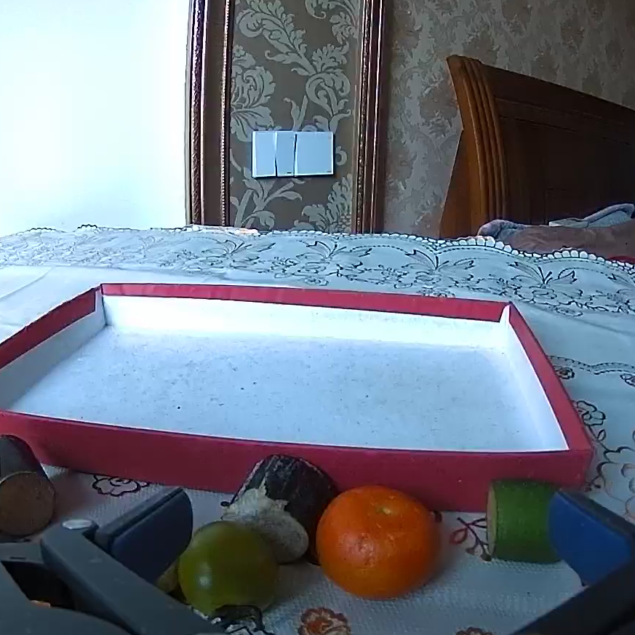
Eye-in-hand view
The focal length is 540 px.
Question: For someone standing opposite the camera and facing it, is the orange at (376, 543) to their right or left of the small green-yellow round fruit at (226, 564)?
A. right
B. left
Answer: B

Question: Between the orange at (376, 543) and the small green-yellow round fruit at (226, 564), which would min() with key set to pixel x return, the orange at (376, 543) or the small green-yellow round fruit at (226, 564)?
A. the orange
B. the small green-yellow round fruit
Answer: B

